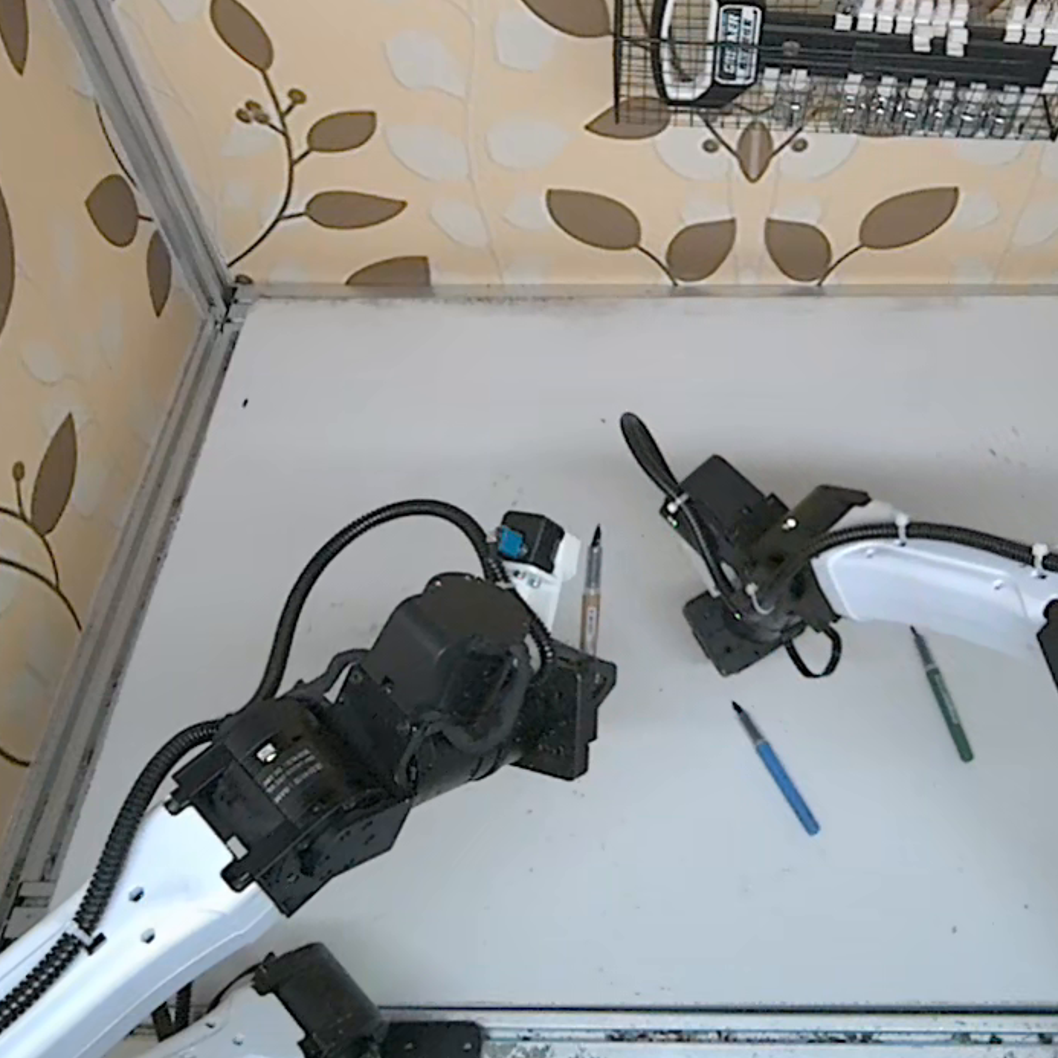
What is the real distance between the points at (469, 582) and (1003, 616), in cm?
27.3
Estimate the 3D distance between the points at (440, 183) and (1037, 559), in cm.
78.0
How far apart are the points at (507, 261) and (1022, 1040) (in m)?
0.863
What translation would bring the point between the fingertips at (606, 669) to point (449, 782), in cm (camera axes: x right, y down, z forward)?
-7.0, 2.0, -16.4
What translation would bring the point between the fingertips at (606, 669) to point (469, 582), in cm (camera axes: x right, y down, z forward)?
-5.8, -8.4, -17.2
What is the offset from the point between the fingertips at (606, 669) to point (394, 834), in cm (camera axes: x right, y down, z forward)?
-8.7, 2.9, -20.9
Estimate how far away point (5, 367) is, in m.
0.901
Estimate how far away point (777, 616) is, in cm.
71.2
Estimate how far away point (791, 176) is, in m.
1.140
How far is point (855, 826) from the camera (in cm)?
85.9
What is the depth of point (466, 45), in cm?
102.9
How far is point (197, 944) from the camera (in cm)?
46.7
